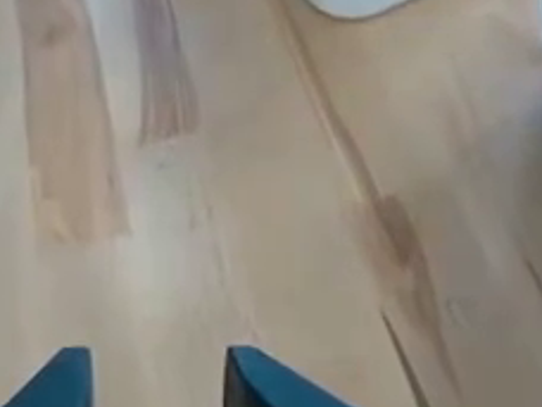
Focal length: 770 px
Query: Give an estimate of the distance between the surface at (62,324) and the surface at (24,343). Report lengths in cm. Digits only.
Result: 1.8
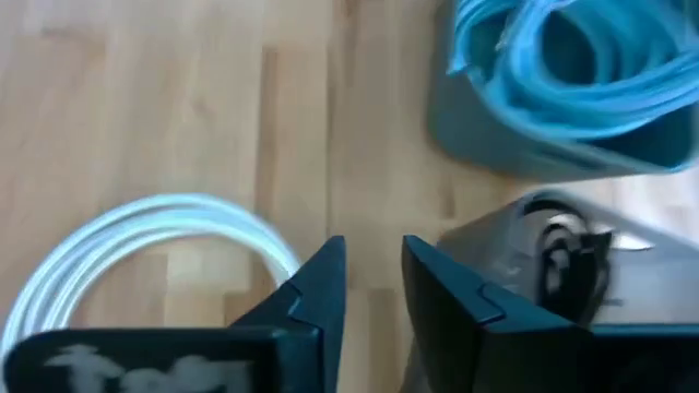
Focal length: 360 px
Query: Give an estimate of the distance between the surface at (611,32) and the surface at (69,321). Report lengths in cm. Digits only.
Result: 36.4
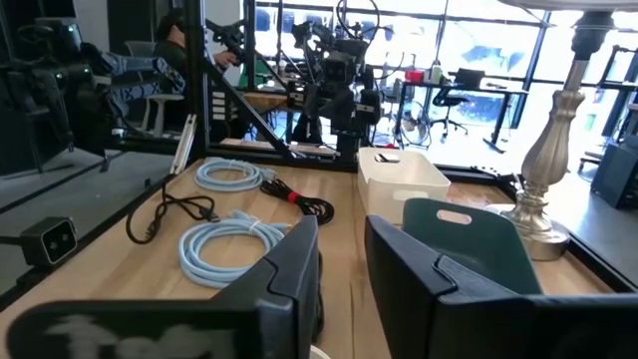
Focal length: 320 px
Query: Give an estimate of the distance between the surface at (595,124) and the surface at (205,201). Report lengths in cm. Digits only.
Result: 488.0
